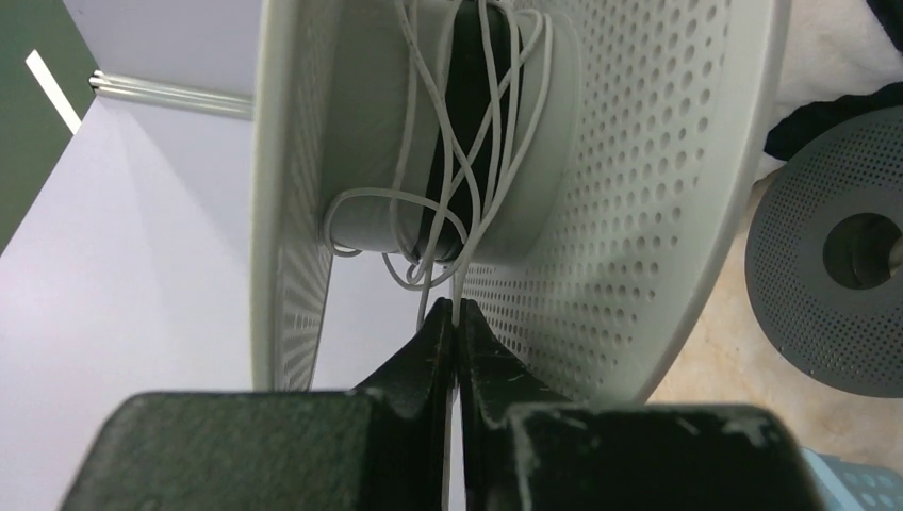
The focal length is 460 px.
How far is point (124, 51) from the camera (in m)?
0.781
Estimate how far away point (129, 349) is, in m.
0.639
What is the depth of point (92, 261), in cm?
68.7
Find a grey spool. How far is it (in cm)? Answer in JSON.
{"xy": [822, 245], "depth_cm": 34.9}
